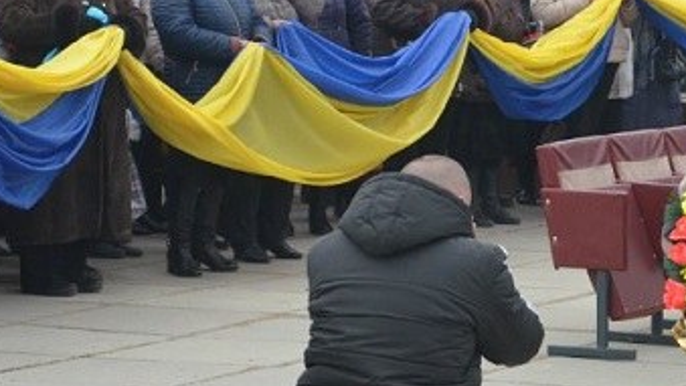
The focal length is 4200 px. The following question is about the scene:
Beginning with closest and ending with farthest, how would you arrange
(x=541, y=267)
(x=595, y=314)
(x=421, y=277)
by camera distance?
(x=421, y=277) < (x=595, y=314) < (x=541, y=267)

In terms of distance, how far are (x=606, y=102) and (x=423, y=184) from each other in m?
15.7

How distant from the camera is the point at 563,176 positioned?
1927 centimetres

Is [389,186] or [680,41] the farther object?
[680,41]

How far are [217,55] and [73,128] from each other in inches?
62.5

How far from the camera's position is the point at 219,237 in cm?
2422

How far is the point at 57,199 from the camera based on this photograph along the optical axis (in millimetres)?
21381

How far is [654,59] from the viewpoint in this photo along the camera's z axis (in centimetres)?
2717

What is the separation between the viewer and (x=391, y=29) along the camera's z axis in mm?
25477

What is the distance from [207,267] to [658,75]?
5.02 meters

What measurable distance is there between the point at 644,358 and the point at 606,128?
29.1 feet

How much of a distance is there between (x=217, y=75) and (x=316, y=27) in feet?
5.75

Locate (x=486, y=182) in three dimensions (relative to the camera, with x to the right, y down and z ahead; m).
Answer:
(0.91, -0.06, 26.73)

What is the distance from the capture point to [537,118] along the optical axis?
88.0ft

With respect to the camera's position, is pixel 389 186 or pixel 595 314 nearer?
pixel 389 186

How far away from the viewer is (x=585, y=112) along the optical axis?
27475mm

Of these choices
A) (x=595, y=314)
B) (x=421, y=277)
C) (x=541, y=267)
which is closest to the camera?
(x=421, y=277)

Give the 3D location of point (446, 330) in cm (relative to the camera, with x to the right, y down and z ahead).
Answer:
(29, 38, 1167)

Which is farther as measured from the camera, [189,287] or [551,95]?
[551,95]

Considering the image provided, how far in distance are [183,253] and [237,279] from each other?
33cm

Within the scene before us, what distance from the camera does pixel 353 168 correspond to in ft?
79.4

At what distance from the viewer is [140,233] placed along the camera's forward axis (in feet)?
83.0

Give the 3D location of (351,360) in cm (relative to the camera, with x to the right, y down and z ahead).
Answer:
(2, 47, 1171)
